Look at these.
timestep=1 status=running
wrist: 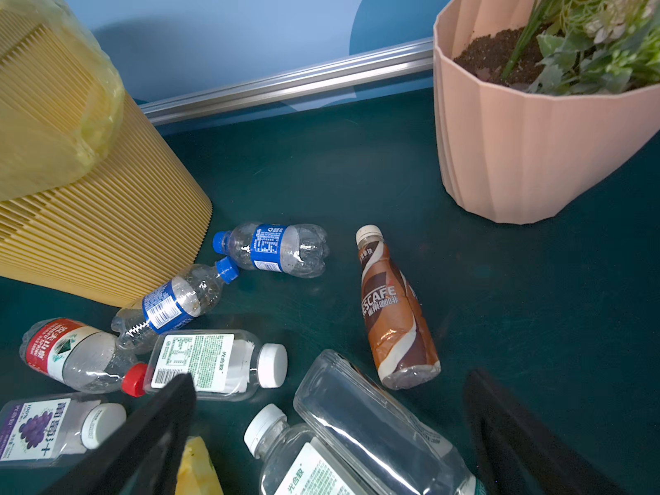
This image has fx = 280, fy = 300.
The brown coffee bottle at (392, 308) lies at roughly 268 millimeters from the camera.
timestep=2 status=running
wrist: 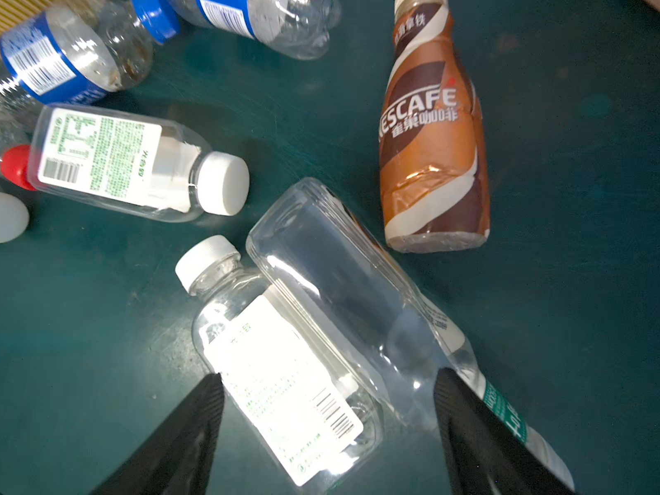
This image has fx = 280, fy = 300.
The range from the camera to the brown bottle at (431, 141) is 139 millimeters.
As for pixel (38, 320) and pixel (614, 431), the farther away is pixel (38, 320).
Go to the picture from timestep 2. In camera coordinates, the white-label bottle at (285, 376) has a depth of 170 millimeters.
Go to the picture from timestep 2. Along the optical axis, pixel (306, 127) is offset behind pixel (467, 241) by 63 millimeters.
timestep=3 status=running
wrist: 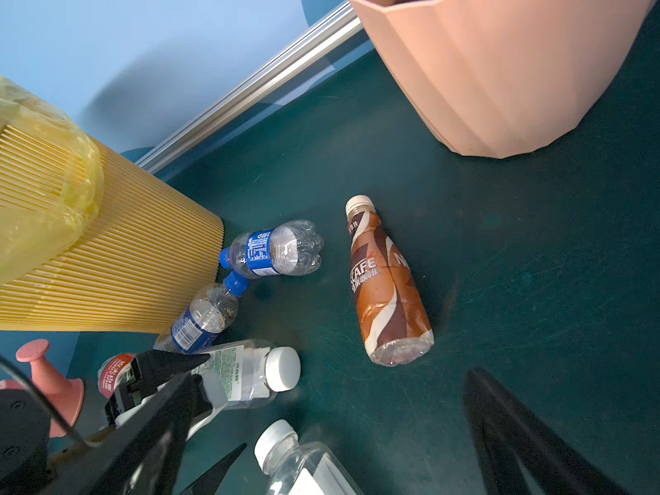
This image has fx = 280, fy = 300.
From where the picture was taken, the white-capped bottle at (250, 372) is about 308 millimeters away.
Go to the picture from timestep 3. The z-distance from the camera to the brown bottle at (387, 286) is 238 millimeters.
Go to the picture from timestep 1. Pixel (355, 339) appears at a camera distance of 322 millimeters.
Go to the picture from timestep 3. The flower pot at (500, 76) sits 174 millimeters from the camera.
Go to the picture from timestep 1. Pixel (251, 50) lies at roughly 437 millimeters from the camera.
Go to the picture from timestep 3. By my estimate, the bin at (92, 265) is 302 millimeters from the camera.
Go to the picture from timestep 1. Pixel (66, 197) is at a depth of 243 millimeters.
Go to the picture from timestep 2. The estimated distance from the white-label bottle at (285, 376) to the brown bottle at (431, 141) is 147 millimeters.
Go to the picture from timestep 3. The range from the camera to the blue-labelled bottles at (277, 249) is 322 millimeters.
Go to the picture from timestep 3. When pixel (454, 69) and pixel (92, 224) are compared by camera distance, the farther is pixel (92, 224).
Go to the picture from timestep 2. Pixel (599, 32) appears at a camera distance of 182 millimeters.
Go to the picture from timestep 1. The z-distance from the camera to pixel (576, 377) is 265 millimeters.
